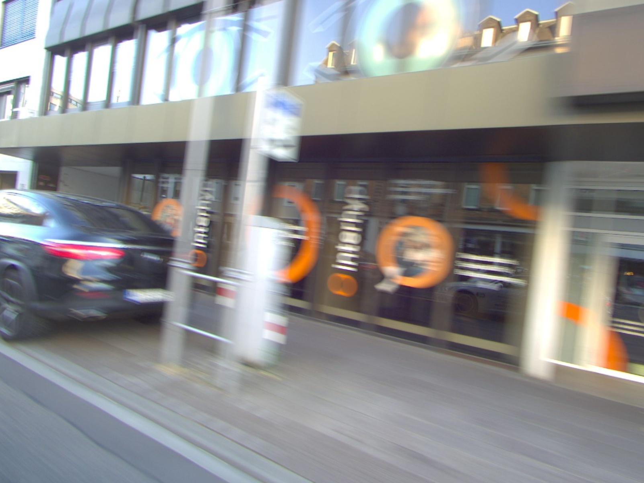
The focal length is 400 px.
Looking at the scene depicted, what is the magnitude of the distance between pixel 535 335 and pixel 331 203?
13.5ft

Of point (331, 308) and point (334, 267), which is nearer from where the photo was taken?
point (331, 308)

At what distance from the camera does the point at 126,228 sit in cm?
485

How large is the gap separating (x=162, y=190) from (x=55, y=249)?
250 inches

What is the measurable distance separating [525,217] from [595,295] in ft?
6.44

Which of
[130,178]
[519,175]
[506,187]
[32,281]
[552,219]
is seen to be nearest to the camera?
[32,281]

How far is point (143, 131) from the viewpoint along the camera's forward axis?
26.7 feet

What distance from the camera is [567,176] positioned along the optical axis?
17.8 ft

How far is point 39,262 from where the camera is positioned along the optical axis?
4344 millimetres

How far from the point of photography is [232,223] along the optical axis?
929 cm

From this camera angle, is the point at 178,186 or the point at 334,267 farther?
the point at 178,186

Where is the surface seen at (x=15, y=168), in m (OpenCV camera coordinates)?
(-11.02, -2.53, 14.78)

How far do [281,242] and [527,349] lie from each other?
3751 mm

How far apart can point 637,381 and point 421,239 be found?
3912 millimetres

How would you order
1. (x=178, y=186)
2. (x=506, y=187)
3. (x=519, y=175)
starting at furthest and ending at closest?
(x=178, y=186) → (x=519, y=175) → (x=506, y=187)

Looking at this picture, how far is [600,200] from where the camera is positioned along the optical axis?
6.85m

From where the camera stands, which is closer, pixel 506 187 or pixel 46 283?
pixel 46 283

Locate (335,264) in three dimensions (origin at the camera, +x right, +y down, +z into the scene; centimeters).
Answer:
(27, 44, 802)

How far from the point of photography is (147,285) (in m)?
4.91

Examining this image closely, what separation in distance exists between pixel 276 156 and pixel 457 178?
3.01 m

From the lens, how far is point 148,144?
8191mm

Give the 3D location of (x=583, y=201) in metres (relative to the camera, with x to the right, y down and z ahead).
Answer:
(4.85, -0.71, 7.21)

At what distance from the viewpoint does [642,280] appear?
12.4 meters
